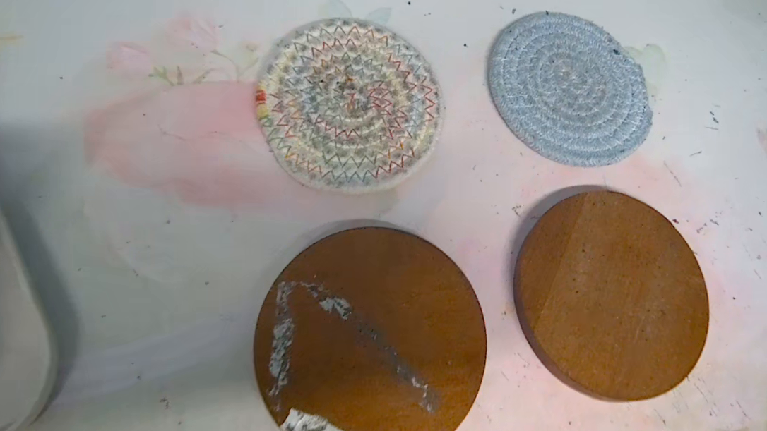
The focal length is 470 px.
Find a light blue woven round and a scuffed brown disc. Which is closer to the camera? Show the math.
Light blue woven round: pixel (568, 87), depth ≈ 30.2 cm
Scuffed brown disc: pixel (371, 329), depth ≈ 22.9 cm
Compare the depths: 22.9 < 30.2
Answer: scuffed brown disc
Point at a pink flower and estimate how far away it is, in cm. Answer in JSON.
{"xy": [192, 32], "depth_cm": 26.8}
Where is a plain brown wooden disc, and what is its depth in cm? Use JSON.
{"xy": [611, 290], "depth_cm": 25.7}
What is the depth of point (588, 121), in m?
0.297
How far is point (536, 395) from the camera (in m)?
0.243
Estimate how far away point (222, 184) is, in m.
0.246
